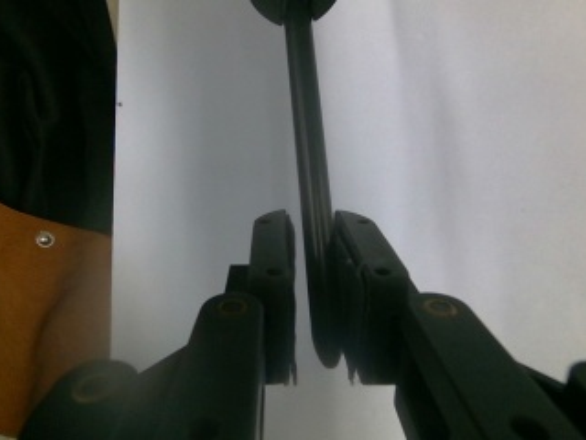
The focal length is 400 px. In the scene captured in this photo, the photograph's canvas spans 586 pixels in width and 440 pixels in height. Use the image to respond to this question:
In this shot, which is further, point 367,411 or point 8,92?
point 8,92

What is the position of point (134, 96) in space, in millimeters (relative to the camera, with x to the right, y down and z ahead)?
(-75, -59, 185)

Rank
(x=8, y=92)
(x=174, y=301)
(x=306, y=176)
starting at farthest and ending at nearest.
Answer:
(x=8, y=92) > (x=174, y=301) > (x=306, y=176)

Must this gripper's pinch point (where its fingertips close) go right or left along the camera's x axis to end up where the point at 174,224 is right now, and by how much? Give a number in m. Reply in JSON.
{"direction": "left", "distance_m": 0.059}

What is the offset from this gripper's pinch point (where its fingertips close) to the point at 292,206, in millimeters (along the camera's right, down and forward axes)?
(-4, -12, 62)

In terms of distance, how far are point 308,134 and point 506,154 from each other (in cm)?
10.7

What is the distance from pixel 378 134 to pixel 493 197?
53 millimetres

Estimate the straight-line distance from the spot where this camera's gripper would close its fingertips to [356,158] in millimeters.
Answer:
71

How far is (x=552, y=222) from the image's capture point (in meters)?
0.160

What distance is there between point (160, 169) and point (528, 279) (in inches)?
6.46

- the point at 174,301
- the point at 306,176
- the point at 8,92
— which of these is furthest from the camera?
the point at 8,92

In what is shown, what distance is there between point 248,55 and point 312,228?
0.116m

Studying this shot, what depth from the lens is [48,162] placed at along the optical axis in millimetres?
227

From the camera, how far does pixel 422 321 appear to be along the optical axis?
64mm

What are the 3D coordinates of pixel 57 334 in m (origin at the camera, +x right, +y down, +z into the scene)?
(-0.155, 0.075, 0.254)

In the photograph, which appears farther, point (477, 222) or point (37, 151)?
point (37, 151)

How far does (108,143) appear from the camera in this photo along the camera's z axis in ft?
0.831

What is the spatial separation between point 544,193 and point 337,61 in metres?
0.099

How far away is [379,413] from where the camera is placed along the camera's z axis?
0.559 ft

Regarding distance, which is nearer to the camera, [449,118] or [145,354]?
[449,118]

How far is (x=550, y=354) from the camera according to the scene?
0.160 meters

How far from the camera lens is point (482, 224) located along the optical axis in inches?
6.45

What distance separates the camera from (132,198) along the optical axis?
186 mm

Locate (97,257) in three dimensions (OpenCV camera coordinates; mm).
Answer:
(-124, 24, 247)

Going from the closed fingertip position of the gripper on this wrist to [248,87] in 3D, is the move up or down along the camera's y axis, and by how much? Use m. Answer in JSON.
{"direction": "up", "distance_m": 0.066}

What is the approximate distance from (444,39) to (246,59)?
0.084 metres

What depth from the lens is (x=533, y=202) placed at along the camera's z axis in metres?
0.161
